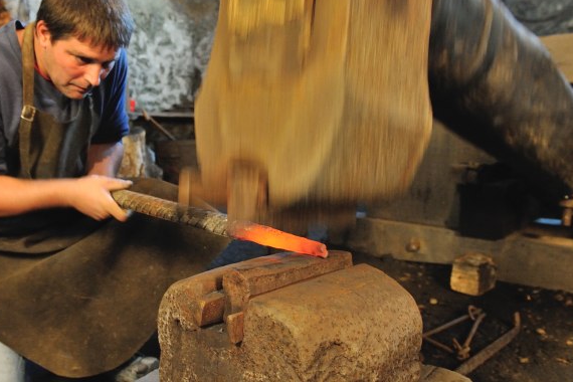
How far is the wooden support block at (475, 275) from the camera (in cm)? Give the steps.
Endpoints: (449, 275), (497, 275)
Physical size: about 28.7 cm
Size in pixels = 497 - 449 = 48 px
Focal length: about 510 px
Depth = focal length * physical size / size in pixels = 510 * 28.7 / 48 = 304.9 cm
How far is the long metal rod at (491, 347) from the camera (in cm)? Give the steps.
Endpoints: (461, 374), (521, 317)
Physical size: about 37.8 cm
Size in pixels = sqrt((521 - 461)^2 + (374 - 317)^2) = 83 px
Depth = focal length * physical size / size in pixels = 510 * 37.8 / 83 = 232.3 cm
